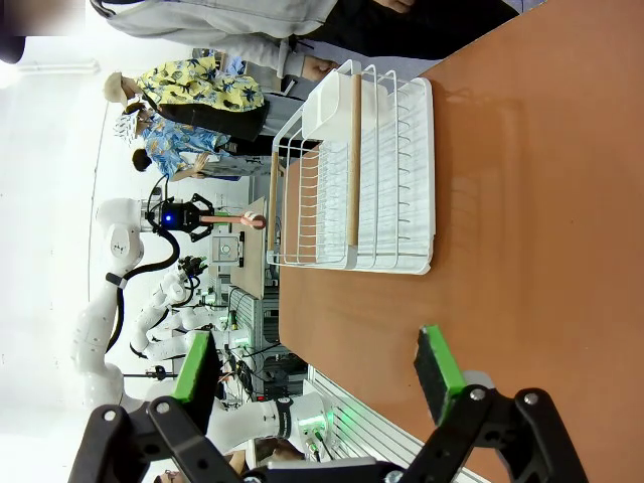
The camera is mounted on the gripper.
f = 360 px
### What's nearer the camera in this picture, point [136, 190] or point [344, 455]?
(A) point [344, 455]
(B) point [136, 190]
A

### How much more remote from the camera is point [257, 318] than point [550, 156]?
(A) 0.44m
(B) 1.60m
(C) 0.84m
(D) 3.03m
B

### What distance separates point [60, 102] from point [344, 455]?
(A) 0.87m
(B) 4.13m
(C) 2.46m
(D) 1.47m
B

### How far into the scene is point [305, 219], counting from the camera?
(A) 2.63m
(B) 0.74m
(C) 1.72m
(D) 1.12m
D

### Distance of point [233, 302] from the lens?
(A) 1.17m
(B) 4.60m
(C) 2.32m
C

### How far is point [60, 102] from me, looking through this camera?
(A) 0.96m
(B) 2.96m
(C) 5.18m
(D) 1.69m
B

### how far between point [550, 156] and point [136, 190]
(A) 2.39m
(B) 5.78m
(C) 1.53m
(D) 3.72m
D

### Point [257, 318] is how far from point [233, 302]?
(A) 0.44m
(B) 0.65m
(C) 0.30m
A

